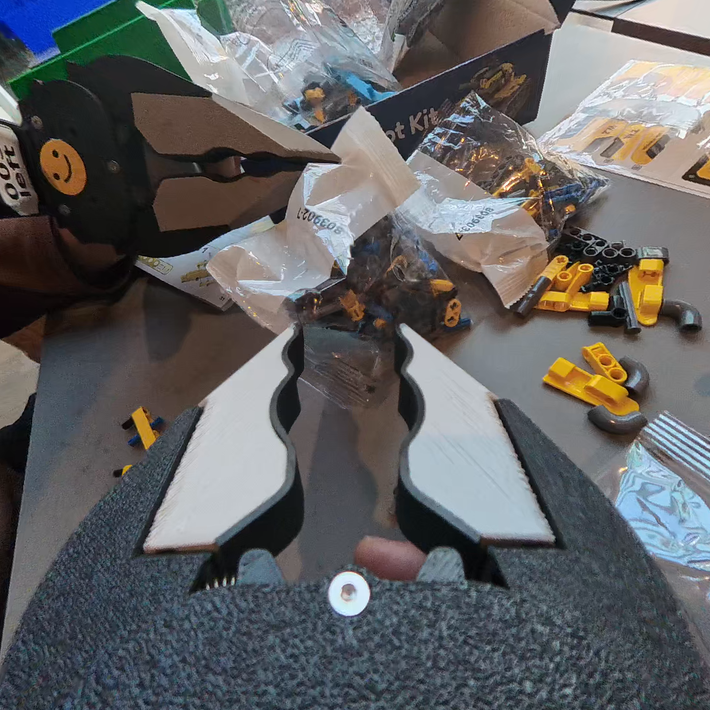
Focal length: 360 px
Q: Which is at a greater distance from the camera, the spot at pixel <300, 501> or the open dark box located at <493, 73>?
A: The open dark box located at <493, 73>
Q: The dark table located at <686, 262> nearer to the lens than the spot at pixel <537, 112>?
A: Yep
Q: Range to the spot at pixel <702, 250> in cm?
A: 19.6 cm
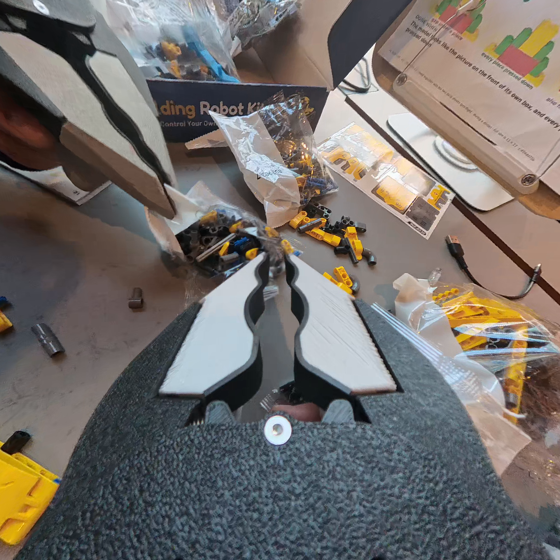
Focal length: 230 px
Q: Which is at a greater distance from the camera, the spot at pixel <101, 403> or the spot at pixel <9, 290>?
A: The spot at pixel <9, 290>
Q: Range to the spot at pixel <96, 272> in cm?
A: 18.2 cm
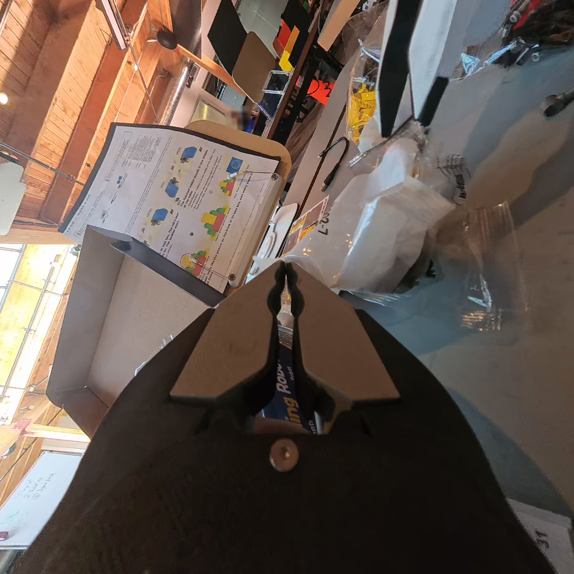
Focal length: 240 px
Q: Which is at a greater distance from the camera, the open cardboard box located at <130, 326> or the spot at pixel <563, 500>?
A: The open cardboard box located at <130, 326>
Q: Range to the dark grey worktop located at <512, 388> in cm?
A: 10.5 cm
